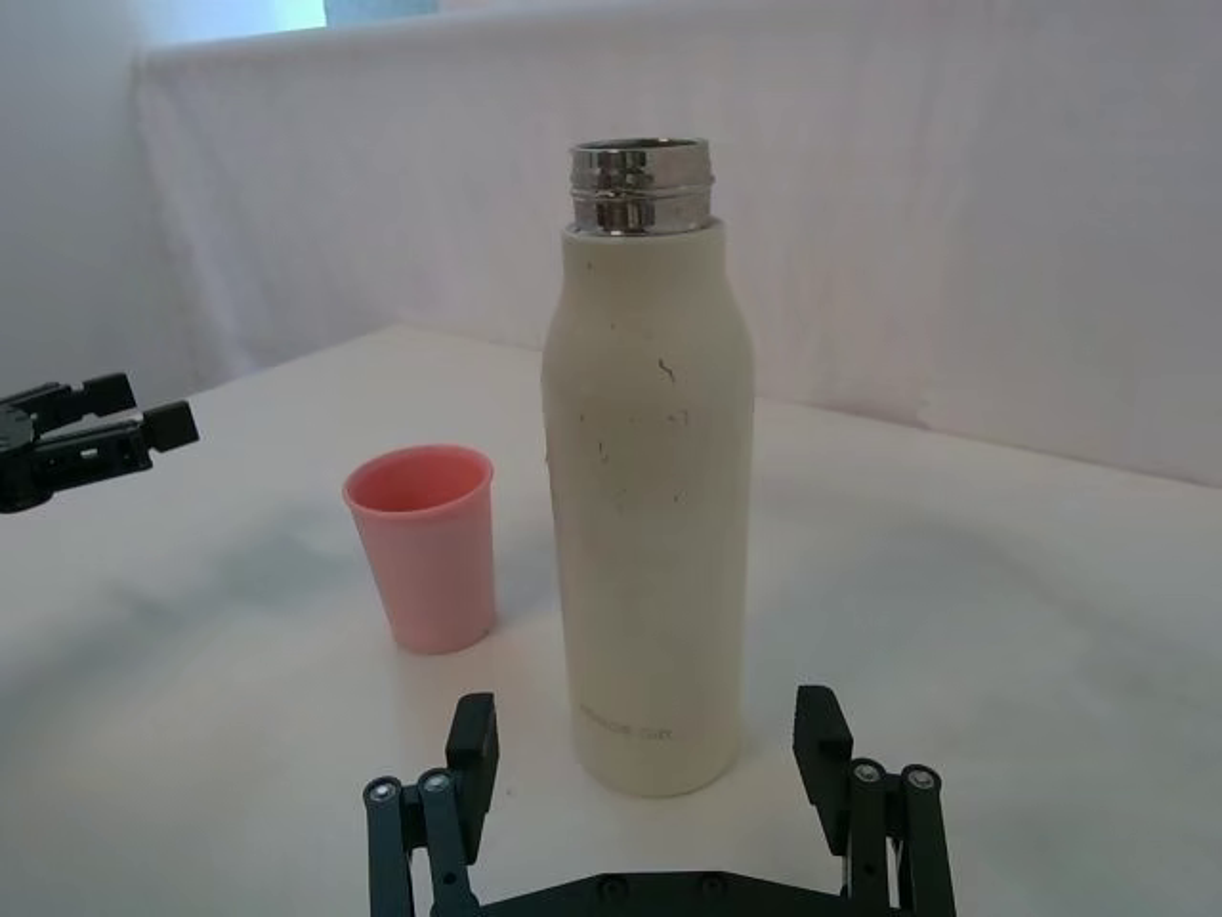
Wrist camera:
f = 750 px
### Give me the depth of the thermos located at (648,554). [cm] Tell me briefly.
Estimated at 23.2 cm.

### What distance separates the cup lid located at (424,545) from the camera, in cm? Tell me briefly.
32.4 cm from the camera.

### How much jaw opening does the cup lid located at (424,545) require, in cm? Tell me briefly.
Maybe 5.6 cm.

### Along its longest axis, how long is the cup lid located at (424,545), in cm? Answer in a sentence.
It measures roughly 10.1 cm.

